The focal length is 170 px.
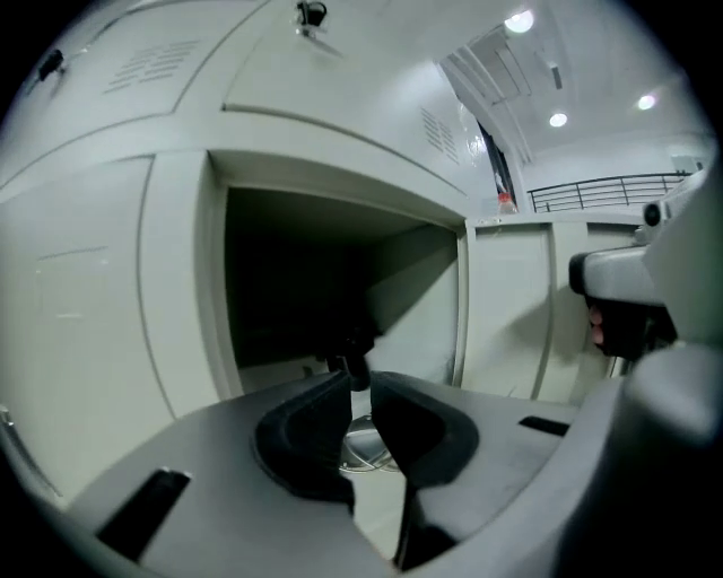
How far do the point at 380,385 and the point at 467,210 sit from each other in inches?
8.27

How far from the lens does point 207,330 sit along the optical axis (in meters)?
0.07

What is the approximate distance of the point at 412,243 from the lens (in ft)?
1.03

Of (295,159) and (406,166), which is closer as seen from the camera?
(295,159)

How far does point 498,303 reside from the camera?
179mm

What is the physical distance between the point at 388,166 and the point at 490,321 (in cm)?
21.0

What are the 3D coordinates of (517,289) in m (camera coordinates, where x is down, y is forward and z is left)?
(0.001, 0.161, -0.186)

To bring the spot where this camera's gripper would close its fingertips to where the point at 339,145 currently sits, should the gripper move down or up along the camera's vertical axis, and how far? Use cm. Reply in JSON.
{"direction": "up", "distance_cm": 14.6}

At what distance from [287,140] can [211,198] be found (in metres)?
0.05

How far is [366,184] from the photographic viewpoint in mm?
109

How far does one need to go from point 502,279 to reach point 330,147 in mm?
224

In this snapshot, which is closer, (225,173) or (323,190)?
(225,173)

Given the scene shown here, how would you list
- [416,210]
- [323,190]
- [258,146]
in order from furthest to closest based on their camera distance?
1. [416,210]
2. [323,190]
3. [258,146]

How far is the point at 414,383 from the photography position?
0.284ft

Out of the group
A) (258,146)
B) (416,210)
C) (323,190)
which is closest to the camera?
(258,146)

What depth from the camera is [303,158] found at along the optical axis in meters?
0.08

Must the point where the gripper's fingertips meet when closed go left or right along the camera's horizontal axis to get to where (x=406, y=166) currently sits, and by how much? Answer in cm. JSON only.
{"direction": "right", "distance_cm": 2.9}

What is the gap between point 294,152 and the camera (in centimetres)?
7.7

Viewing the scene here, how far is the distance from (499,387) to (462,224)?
0.726 ft

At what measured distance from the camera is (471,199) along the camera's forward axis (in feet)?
0.61

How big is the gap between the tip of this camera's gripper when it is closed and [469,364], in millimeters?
167

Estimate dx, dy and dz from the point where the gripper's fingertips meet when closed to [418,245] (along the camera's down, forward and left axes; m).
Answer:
(-0.135, 0.196, -0.098)

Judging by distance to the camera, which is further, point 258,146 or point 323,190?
point 323,190

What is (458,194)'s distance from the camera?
16.6 cm

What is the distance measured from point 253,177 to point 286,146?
2.6 centimetres

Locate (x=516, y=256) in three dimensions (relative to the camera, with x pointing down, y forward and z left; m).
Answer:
(-0.038, 0.160, -0.184)

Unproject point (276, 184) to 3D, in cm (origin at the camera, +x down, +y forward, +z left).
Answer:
(-6.5, 9.0, 5.3)
